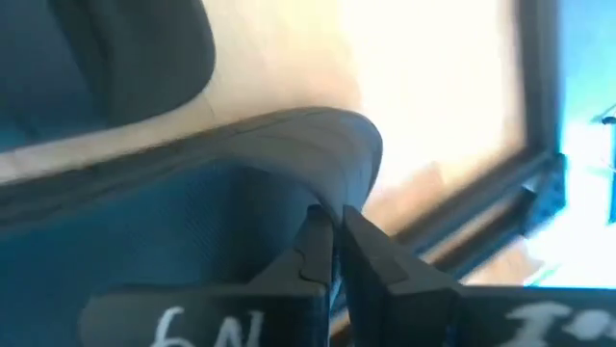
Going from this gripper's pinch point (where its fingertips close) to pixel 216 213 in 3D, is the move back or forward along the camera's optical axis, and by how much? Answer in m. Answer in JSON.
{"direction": "forward", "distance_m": 0.062}

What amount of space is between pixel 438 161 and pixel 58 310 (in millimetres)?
270

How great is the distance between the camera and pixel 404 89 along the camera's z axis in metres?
0.23

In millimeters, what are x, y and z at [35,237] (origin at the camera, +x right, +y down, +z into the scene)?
(-124, 29, 141)

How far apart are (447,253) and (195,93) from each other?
255mm

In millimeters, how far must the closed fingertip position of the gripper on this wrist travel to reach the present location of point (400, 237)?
170

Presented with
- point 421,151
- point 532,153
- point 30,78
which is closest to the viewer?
point 30,78

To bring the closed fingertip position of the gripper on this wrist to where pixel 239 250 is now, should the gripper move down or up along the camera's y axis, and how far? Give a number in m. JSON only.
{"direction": "down", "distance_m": 0.025}

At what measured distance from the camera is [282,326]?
0.04 meters

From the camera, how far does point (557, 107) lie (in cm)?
28.8

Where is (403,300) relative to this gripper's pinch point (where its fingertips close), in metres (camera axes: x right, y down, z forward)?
(0.006, 0.004, -0.054)

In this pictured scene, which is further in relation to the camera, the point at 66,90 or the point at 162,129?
the point at 162,129

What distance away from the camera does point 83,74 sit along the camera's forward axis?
125 millimetres

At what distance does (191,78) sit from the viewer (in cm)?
15.9

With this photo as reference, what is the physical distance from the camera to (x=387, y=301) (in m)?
0.06

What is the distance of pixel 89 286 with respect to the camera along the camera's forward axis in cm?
15.8

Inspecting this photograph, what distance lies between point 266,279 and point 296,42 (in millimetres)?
162

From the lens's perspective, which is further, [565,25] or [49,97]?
[565,25]

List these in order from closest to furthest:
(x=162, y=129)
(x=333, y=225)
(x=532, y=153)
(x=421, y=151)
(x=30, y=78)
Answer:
(x=333, y=225) → (x=30, y=78) → (x=162, y=129) → (x=421, y=151) → (x=532, y=153)

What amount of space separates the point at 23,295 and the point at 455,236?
309 mm

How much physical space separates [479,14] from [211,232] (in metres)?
0.25

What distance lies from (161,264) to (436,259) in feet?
0.76

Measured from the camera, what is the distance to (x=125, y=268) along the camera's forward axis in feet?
0.53

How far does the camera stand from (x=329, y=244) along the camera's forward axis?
0.08m

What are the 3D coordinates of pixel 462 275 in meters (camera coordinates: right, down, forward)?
(0.144, 0.095, 0.290)

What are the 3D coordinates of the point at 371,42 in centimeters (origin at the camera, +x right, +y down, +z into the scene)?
(4.2, -8.7, 20.8)

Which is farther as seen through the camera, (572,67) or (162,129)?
(572,67)
